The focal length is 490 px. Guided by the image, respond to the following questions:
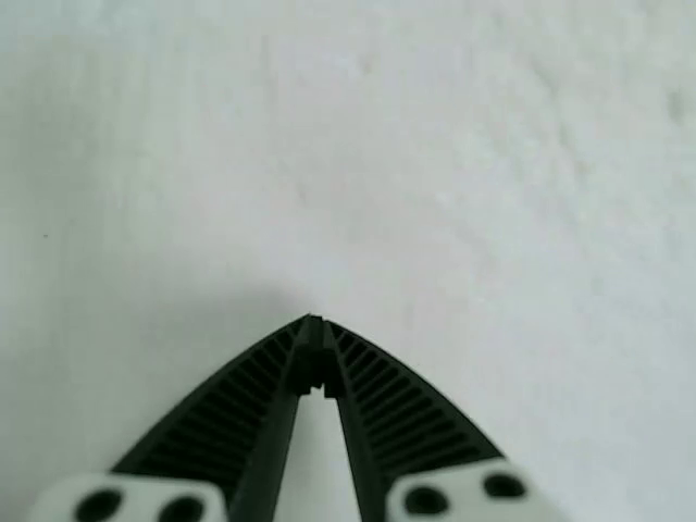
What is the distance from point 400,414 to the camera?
0.305 feet

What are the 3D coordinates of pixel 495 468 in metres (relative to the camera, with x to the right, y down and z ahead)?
(0.024, 0.033, 0.079)

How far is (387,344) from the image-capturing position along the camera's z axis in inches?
5.40

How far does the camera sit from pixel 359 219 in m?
0.142

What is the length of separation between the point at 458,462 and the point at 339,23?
12.6 centimetres

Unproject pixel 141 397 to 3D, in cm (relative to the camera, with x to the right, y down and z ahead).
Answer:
(-5.8, 3.9, 13.9)

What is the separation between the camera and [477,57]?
0.145 metres

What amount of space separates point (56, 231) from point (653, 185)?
172 mm

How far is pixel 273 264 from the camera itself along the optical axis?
0.141 m

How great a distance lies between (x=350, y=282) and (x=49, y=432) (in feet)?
0.312

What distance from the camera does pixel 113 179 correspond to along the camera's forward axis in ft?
0.481

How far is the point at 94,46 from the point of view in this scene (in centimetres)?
15.2

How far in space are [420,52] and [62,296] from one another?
0.127 m

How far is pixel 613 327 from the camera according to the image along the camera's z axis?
134 millimetres

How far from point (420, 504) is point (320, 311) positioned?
2.75 inches

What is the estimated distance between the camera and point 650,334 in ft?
0.438

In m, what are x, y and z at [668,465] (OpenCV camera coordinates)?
(0.085, 0.054, 0.130)

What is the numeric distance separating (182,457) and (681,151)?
14.9cm
